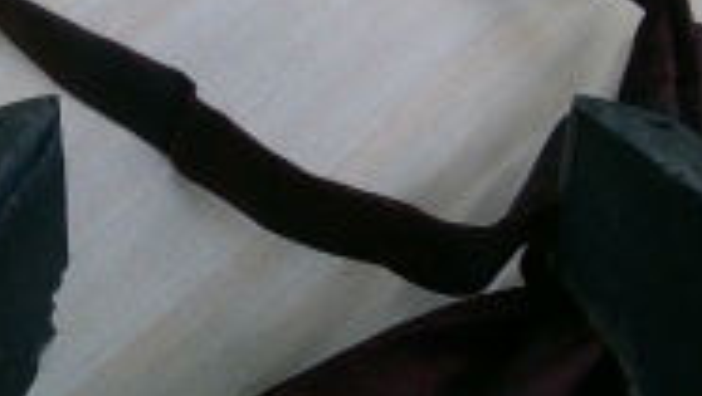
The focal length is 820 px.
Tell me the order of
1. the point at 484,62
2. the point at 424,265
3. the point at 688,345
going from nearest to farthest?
the point at 688,345, the point at 424,265, the point at 484,62

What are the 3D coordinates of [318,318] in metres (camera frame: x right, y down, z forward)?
(-0.006, 0.020, 0.141)

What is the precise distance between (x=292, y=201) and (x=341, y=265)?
14mm

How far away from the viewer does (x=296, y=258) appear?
144 mm

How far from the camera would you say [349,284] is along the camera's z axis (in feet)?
0.471

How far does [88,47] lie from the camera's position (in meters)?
0.145

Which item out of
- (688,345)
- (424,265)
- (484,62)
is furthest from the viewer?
(484,62)

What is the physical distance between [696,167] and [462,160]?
7.3cm

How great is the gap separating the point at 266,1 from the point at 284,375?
0.072 metres

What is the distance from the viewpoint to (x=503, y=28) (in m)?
0.167

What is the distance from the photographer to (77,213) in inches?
5.50

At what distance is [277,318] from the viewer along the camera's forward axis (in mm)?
140

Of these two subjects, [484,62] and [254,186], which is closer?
[254,186]

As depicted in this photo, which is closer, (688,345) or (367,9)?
(688,345)

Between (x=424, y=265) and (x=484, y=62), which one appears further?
(x=484, y=62)

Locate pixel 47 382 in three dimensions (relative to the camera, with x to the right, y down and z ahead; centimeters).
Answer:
(-4.9, 3.0, 13.0)

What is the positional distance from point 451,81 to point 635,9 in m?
0.045

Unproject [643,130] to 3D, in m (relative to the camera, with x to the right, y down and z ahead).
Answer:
(0.031, -0.007, 0.091)

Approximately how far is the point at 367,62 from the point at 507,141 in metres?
0.030

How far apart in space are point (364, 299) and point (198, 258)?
0.029 m

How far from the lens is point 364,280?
0.144 metres

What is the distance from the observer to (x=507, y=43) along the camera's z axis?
0.166 m

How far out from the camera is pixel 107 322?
135 millimetres
